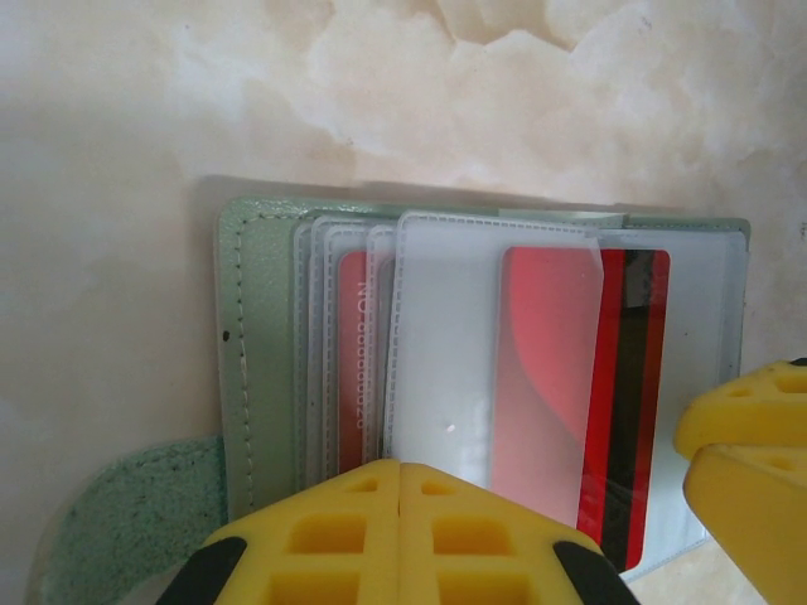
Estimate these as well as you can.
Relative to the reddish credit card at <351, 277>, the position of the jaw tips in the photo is lower.
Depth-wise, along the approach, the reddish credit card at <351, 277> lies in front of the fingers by 12 mm.
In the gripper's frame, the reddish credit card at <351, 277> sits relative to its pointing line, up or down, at 38 mm up.
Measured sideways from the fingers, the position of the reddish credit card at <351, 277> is 9 mm left.
